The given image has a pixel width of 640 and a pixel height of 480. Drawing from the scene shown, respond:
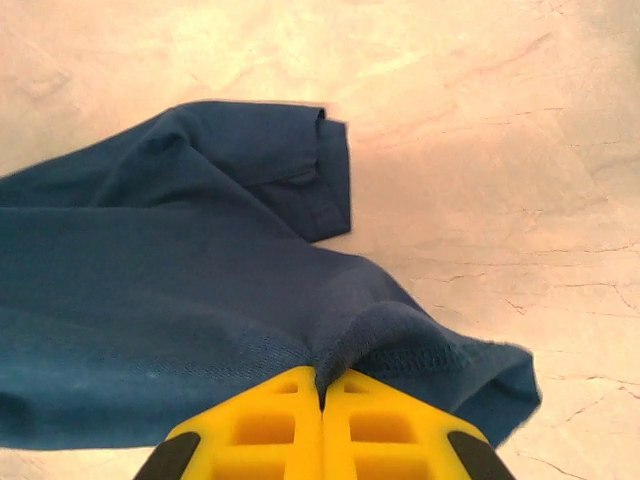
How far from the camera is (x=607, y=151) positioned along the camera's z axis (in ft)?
0.98

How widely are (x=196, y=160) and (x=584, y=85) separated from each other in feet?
1.12

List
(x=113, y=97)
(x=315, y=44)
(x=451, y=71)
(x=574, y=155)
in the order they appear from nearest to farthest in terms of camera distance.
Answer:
(x=574, y=155) < (x=451, y=71) < (x=315, y=44) < (x=113, y=97)

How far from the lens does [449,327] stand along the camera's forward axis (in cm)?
30.8

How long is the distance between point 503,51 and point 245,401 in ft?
1.22

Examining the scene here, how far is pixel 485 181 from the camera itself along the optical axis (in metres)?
0.32

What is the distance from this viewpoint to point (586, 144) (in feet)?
1.00

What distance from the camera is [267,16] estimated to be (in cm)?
42.2

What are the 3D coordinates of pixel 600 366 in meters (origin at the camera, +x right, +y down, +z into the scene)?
(0.201, 0.088, 0.274)

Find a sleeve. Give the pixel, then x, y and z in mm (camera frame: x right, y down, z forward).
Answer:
[300,170], at (-14, -66, 365)

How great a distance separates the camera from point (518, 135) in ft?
1.05

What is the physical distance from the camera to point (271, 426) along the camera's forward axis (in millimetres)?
72

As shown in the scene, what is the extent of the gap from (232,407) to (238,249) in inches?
10.21

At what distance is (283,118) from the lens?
15.11 inches

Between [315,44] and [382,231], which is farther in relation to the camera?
[315,44]

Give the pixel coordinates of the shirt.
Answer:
[170, 301]

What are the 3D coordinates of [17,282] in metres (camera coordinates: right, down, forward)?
(-0.219, 0.030, 0.287)

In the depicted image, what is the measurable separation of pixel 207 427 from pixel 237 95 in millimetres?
398

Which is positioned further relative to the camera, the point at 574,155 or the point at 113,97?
the point at 113,97
